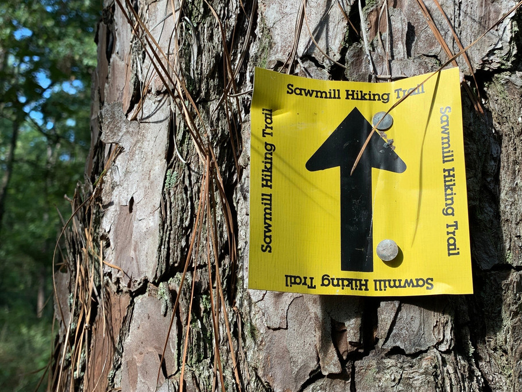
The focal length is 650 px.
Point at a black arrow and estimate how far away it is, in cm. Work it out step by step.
Pixel: (355, 184)
Opposite edges: (354, 108), (356, 271)
Apparent size = sqrt((356 - 354)^2 + (271 - 108)^2) = 163 px
Actual size: about 8.4 cm
Distance = focal length * actual size / apparent size = 650 * 8.4 / 163 = 33.5 cm
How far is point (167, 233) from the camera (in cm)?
35.4
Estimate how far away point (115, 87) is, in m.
0.407
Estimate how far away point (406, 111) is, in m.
0.339
